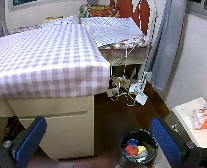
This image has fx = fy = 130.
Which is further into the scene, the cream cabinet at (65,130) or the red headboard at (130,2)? The red headboard
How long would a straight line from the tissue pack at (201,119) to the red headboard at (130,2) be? 59.7 in
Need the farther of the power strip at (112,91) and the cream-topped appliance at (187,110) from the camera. The power strip
